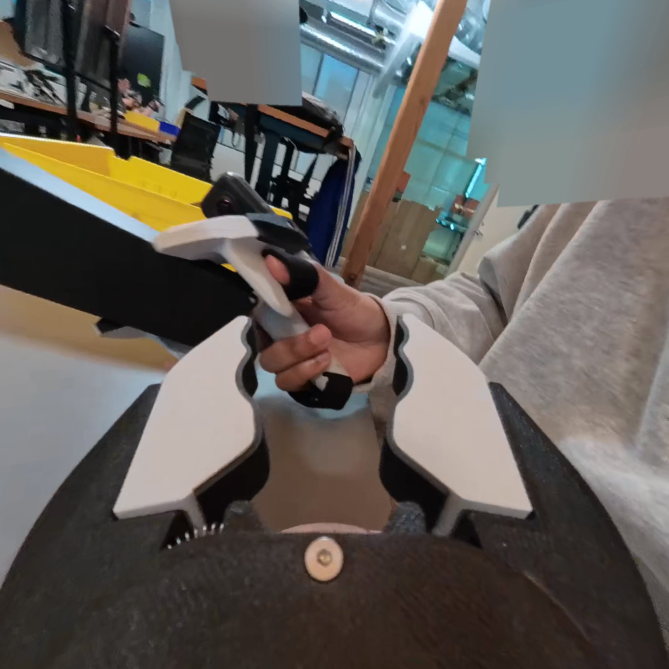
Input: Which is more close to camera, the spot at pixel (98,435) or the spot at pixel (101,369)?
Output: spot at pixel (98,435)
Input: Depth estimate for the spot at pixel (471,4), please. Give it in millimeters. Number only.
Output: 3022
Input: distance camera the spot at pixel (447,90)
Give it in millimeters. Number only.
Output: 4735
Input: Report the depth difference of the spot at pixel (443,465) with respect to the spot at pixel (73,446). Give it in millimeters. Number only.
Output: -105
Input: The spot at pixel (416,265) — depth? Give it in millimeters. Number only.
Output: 4734
